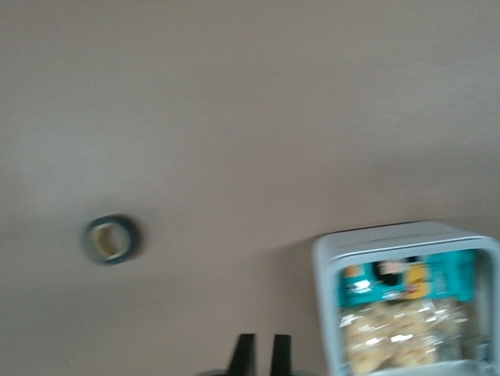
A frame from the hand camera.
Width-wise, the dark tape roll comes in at 0.068 metres.
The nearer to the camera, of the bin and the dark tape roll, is the bin.
